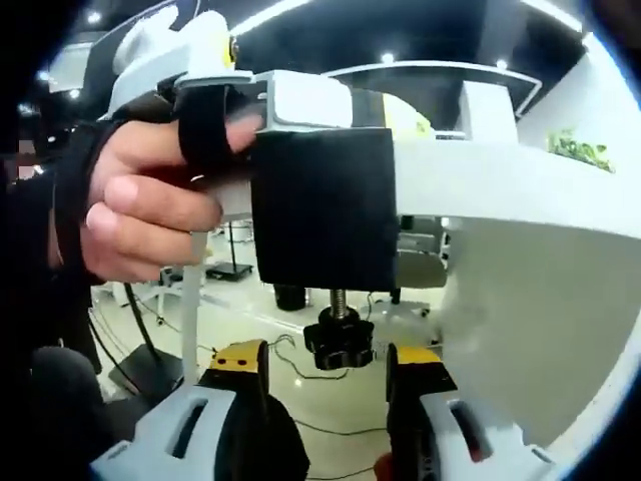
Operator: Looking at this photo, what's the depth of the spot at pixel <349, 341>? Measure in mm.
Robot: 94 millimetres
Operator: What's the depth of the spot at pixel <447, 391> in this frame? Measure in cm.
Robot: 5.2 centimetres
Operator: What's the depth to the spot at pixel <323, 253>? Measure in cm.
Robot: 7.1 centimetres
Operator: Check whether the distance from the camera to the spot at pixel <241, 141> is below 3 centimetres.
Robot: Nope
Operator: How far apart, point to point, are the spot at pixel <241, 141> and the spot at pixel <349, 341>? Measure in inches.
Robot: 3.9 inches
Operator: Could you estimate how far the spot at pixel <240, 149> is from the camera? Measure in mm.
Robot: 68 millimetres
